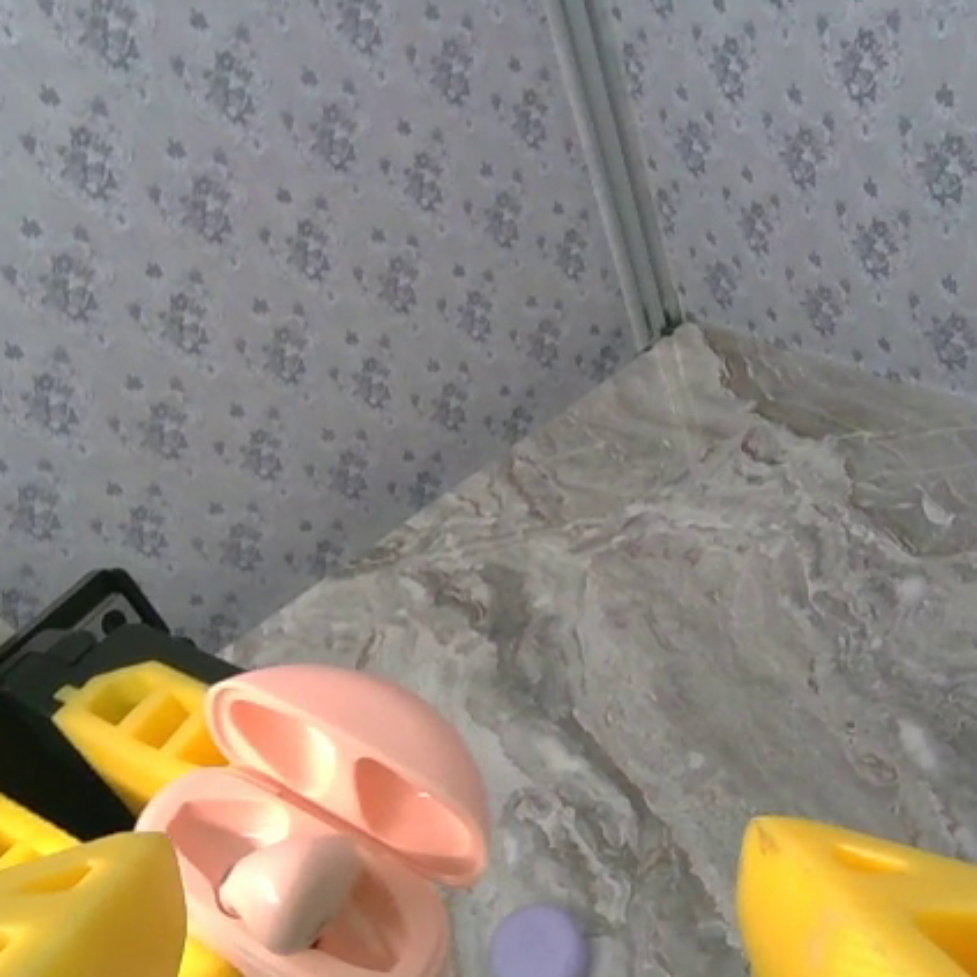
Query: In your own frame, how far and which ways do you need to move to touch the lilac round disc at (541, 950)?
Result: That's 46 mm right, 307 mm down and 242 mm forward.
Query: In your own frame, how far and which ways do you need to move to touch the pink earbud at (289, 888)?
Result: That's 21 mm left, 17 mm down and 13 mm forward.
Query: distance gripper fingertips→the case at (336, 749)?
Result: The case at (336, 749) is 37 mm away.
